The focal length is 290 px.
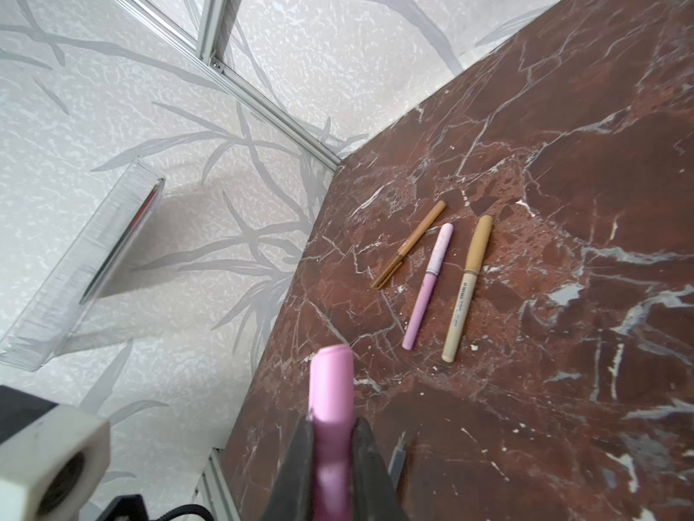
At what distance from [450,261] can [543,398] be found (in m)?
0.151

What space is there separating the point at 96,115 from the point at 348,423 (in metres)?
0.756

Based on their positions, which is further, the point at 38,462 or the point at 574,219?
the point at 574,219

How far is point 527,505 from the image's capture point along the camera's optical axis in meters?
0.189

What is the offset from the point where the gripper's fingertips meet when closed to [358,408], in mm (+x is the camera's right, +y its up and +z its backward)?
(19, -109, -245)

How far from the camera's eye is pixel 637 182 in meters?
0.225

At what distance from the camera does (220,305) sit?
657 millimetres

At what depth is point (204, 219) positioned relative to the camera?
0.652m

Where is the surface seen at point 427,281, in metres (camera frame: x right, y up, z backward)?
(0.087, -0.022, -0.328)

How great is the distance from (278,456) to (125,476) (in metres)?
0.364

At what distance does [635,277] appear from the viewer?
0.201 meters

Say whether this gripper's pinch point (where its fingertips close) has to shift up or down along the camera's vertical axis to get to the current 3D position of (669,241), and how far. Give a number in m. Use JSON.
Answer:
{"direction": "up", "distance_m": 0.062}

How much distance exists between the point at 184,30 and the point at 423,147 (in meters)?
0.593

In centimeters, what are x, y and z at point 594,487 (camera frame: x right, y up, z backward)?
(13.8, -11.8, -17.2)

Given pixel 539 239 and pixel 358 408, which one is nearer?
pixel 539 239

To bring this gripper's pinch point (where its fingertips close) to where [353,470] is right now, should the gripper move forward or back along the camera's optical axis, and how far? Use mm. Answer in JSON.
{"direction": "back", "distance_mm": 18}

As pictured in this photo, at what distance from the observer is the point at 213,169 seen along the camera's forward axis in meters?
0.673

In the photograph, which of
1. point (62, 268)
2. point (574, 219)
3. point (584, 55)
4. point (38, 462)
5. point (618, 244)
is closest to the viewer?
point (38, 462)

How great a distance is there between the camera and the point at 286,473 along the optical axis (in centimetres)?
6.7

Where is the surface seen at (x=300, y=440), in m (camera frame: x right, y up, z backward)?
(-0.013, -0.046, -0.079)

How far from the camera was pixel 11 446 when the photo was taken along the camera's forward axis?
85mm

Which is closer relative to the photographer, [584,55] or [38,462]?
[38,462]

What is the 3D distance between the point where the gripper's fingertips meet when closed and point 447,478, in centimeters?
19.4

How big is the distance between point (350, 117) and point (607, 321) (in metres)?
0.634

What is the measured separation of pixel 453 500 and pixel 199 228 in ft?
2.092

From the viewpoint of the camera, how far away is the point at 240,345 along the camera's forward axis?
0.672 m

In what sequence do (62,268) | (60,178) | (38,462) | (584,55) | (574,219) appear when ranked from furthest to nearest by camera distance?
(60,178) → (62,268) → (584,55) → (574,219) → (38,462)
